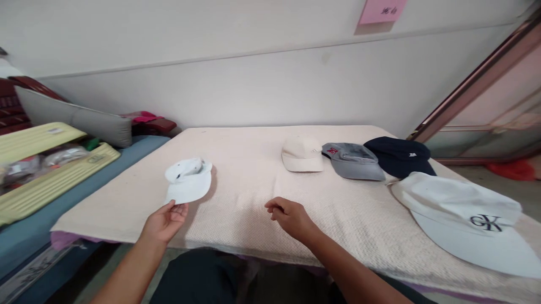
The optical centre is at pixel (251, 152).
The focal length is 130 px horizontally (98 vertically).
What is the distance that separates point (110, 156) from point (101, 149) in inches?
2.36

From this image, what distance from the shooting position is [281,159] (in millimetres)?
599

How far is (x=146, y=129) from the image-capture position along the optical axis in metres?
0.929

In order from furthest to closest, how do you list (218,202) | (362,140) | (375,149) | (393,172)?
1. (362,140)
2. (375,149)
3. (393,172)
4. (218,202)

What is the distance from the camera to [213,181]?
0.518 m

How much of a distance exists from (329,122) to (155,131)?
1.177 meters

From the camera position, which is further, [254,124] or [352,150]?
[254,124]

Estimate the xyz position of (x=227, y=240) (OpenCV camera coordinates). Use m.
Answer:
(-0.061, 0.297, 0.339)

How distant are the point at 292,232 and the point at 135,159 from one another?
860 mm

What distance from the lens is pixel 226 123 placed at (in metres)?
0.976

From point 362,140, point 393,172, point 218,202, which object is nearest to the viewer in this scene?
point 218,202

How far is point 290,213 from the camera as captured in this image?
26.7 centimetres

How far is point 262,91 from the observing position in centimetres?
80.7

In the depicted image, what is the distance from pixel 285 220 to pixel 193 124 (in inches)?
39.51

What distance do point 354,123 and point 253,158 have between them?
749 mm

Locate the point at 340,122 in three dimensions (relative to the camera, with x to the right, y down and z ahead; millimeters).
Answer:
(569, -255, 849)

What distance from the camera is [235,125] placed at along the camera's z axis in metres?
0.974

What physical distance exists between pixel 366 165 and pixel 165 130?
1142 millimetres

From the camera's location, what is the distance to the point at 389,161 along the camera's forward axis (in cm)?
49.1

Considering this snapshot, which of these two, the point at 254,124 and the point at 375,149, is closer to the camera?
the point at 375,149

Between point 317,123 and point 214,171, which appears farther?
point 317,123

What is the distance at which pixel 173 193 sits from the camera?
381mm

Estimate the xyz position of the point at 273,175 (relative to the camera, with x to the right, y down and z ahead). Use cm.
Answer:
(8.6, 11.9, 51.6)
